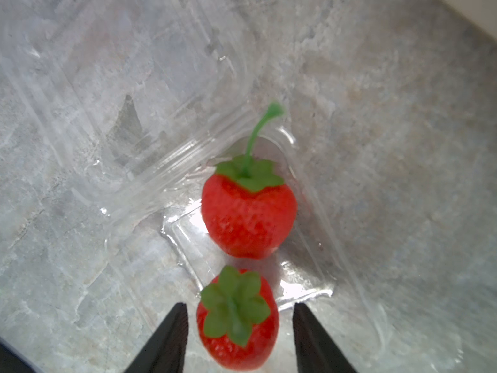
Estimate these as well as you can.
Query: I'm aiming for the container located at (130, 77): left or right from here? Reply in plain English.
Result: To reach the container located at (130, 77), the hand has to go left.
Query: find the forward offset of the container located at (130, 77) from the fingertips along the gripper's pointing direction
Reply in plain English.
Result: Along the gripper's pointing direction, the container located at (130, 77) lies ahead of the fingertips by 0.067 meters.
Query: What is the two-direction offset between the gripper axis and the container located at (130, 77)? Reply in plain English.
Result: The alignment correction needed for the container located at (130, 77) in the tool frame is 0.062 meters to the left and 0.087 meters up.
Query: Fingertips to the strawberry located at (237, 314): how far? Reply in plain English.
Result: The strawberry located at (237, 314) is located 0.009 meters from the end effector's fingertips.
